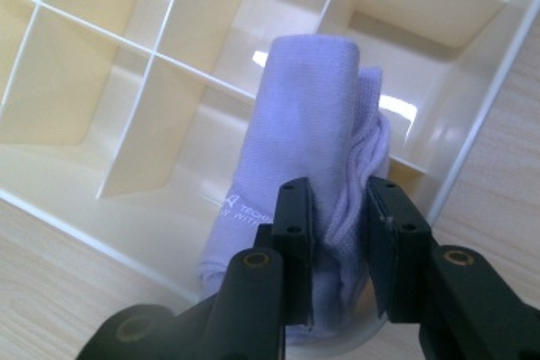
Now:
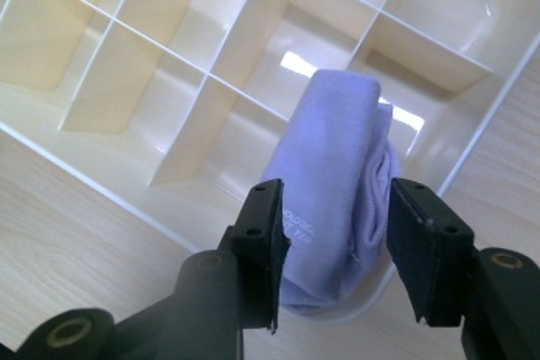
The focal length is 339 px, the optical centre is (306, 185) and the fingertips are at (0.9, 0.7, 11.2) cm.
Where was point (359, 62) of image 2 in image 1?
[341, 27]
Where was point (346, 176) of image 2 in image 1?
[325, 173]
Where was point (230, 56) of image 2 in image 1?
[184, 33]
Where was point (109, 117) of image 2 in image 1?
[59, 124]
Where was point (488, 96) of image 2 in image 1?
[501, 43]
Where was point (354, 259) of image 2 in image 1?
[343, 280]
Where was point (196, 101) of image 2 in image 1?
[144, 88]
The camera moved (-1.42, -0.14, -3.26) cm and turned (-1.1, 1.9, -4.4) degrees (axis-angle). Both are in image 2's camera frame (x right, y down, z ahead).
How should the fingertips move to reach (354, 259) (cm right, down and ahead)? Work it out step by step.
Match in image 1: (343, 280)
Lens distortion: small
Corrected for the turn = (343, 280) rotated by (1.1, -1.9, 4.4) degrees = (324, 275)
Disparity in x = 324 - 354 = -30 px
Pixels from centre = 324 - 306 = 18 px
Depth = (focal length × move right - pixels from centre × move ahead) / disparity = (339 × (-1.42) - 18 × (-3.26)) / (-30) = (-481.38 - (-58.68)) / (-30) = -422.7 / (-30) = 14.1 cm
Right of the camera = (x - centre x) × depth / focal length = (354 - 306) × 14.1 / 339 = 2.0 cm
Down from the camera = (y - centre y) × depth / focal length = (259 - 185) × 14.1 / 339 = 3.1 cm
Offset = (right, down, depth) - fingertips = (2.0, 3.1, 14.1) - (0.9, 0.7, 11.2) = (1.1, 2.4, 2.9) cm
Between the fingers? no
